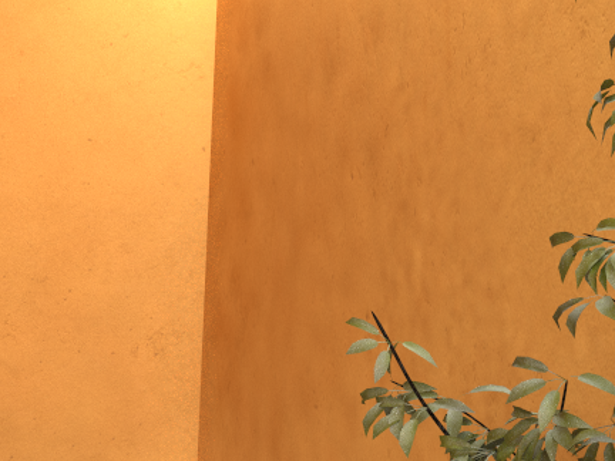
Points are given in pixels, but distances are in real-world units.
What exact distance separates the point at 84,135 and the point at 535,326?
7.99 ft

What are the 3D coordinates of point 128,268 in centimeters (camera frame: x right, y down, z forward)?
(-66, 14, 482)

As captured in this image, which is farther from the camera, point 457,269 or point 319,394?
point 319,394

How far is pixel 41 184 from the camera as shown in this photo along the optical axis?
4675mm

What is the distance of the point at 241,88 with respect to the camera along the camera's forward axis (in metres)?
4.57

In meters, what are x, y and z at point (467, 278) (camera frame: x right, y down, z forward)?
(0.39, 0.11, 3.02)

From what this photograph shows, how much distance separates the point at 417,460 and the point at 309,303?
0.84 metres

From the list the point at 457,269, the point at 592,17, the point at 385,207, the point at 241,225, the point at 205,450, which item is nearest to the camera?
the point at 592,17

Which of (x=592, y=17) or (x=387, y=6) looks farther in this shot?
(x=387, y=6)

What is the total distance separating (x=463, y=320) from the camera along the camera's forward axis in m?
3.03

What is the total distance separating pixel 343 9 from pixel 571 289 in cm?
144

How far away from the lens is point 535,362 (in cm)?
188

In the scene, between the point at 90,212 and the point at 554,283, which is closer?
the point at 554,283

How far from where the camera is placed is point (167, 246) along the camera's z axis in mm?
4869

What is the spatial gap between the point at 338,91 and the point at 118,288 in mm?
1458

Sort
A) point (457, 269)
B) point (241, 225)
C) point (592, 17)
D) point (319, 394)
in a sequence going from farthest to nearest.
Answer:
point (241, 225)
point (319, 394)
point (457, 269)
point (592, 17)

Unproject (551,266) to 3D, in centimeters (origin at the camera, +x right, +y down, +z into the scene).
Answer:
(52, 8, 268)

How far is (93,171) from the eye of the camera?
4737 mm

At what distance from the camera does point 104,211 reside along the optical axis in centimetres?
477

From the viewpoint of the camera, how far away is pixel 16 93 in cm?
461

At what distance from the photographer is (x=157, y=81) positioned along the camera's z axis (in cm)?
479

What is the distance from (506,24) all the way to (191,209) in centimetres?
224

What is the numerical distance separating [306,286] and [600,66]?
1644mm
